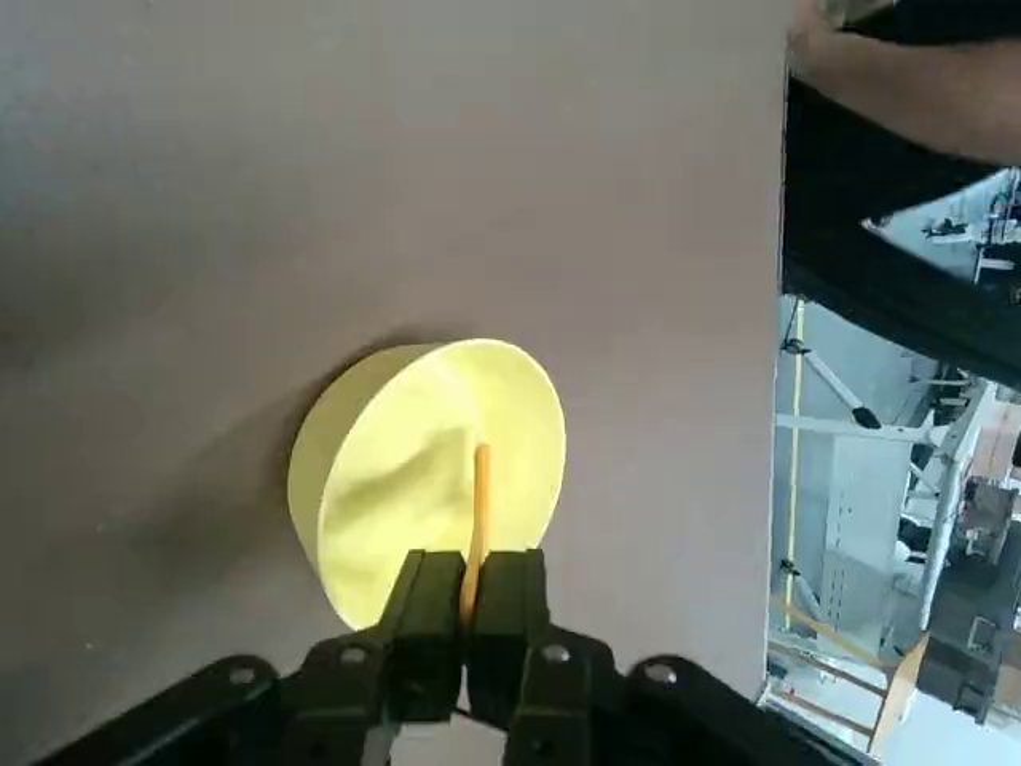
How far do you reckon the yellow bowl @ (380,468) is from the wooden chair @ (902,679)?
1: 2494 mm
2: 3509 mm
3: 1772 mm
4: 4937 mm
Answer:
1: 2494 mm
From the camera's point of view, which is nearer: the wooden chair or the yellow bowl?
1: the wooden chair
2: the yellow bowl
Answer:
2: the yellow bowl
